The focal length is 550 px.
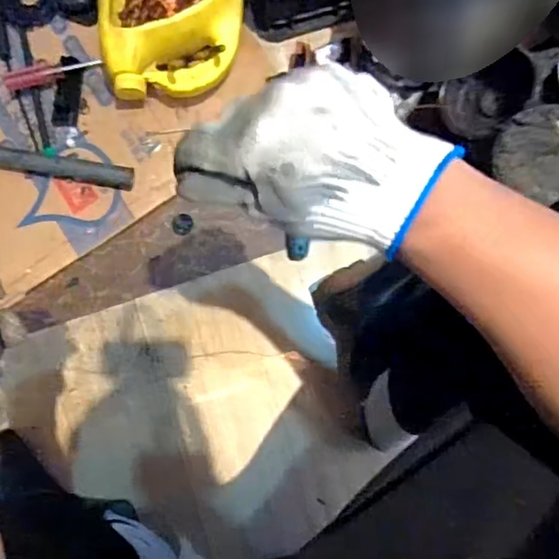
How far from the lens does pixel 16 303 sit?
2.379 ft

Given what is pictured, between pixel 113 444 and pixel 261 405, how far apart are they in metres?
0.210

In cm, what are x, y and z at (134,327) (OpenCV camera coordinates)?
(-20.6, 6.9, 74.2)

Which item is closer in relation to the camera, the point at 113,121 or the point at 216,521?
the point at 216,521

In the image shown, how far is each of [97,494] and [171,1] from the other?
0.676m

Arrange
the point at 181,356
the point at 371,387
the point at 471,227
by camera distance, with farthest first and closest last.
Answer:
1. the point at 181,356
2. the point at 371,387
3. the point at 471,227

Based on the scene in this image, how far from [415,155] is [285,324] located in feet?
1.504

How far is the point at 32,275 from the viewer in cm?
73.4

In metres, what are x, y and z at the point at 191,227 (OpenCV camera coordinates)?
(-0.128, -0.070, 0.777)

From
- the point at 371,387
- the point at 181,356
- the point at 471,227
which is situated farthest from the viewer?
the point at 181,356

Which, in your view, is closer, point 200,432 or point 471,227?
point 471,227

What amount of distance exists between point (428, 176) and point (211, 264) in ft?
1.643

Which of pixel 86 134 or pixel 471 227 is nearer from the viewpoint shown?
pixel 471 227

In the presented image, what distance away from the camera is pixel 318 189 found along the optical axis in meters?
0.295

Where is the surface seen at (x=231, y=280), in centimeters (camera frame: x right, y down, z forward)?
(-7.1, 0.5, 75.6)

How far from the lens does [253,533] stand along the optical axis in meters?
0.679

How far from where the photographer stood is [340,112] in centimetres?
30.0

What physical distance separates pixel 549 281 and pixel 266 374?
0.479 meters

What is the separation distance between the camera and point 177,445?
0.712 metres

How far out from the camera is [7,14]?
80.8 cm

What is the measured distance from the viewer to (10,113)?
2.579ft

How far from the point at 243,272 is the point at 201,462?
0.870ft

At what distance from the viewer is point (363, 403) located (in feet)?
2.260
